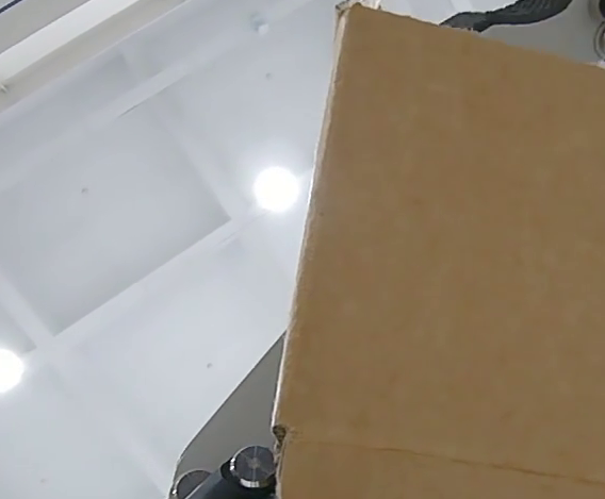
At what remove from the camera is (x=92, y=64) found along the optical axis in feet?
10.821

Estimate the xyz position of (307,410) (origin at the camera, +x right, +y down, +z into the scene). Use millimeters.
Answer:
(0, 20, 60)

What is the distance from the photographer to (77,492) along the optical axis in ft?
12.019

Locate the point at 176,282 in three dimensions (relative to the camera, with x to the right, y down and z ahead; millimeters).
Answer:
(-910, 245, 3562)

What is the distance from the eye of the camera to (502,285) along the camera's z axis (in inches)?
2.78

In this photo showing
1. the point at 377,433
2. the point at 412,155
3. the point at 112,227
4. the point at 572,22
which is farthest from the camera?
the point at 112,227

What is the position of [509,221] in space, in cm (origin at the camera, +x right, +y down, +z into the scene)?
(3.0, -0.4, 7.6)

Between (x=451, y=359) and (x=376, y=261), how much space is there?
1.7cm

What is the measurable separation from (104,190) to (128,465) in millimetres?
1999

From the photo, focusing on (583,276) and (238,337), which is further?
(238,337)

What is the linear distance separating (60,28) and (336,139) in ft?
10.972

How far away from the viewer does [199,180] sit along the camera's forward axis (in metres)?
3.490

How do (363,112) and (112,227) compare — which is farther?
(112,227)

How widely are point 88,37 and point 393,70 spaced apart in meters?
3.516

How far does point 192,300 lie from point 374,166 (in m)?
3.623

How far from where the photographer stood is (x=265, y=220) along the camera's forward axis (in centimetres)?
356.7

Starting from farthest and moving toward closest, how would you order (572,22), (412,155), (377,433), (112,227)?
(112,227) → (572,22) → (412,155) → (377,433)

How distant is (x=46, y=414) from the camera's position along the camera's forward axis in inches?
140.49

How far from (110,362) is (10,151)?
59.05 inches

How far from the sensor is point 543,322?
68 millimetres

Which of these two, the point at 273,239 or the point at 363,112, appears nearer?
the point at 363,112

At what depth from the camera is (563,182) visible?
80 mm

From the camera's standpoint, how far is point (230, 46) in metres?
3.359
